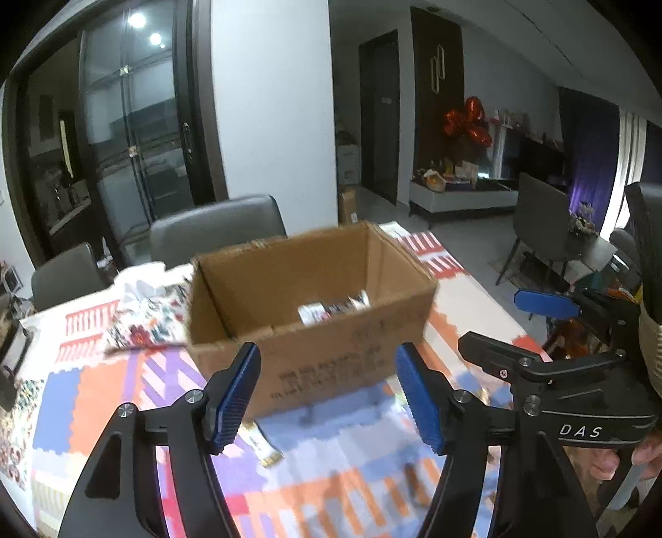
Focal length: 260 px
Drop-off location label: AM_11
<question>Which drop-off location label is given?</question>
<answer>The drop-off location label is AM_11.</answer>
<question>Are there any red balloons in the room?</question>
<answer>Yes, there are shiny red balloons in the background.</answer>
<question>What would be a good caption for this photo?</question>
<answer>Black grippers with blue pads face an open carton on a colourful dining table.</answer>
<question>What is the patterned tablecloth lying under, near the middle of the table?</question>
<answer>It is under an open brown cardboard box.</answer>
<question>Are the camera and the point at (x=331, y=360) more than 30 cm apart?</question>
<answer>No.</answer>
